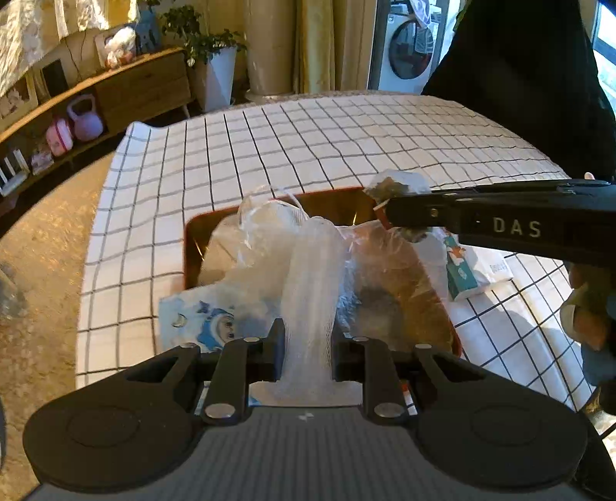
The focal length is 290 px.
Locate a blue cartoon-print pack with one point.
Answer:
(200,323)

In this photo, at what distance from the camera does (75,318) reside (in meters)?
0.235

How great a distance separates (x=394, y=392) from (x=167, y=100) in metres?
1.626

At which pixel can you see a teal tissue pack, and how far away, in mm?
[462, 273], 251 mm

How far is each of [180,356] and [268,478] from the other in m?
0.058

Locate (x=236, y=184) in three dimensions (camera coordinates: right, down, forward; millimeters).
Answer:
(-88, -93, 356)

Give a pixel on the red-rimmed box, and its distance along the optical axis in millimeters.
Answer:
(346,200), 270 millimeters

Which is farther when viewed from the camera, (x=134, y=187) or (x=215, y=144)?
(x=215, y=144)

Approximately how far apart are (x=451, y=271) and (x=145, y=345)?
0.951 ft

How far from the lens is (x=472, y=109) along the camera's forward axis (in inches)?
24.95

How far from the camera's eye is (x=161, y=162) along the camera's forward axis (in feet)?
1.293

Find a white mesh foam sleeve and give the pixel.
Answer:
(308,292)

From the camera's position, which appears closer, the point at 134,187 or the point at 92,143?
the point at 134,187

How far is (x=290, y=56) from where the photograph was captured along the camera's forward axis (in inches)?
53.21

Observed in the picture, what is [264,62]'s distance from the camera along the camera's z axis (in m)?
1.367

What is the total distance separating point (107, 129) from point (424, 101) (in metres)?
1.449

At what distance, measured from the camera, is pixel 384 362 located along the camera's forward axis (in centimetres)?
8.2

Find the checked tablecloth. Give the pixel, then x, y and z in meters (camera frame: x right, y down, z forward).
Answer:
(308,135), at (0.005, -0.196, 0.437)

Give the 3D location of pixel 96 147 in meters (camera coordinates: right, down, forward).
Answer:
(-1.137, -0.594, 1.183)

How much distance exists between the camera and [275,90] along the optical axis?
4.977 ft

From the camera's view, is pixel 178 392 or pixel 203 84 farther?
pixel 203 84

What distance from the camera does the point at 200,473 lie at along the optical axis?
0.038m
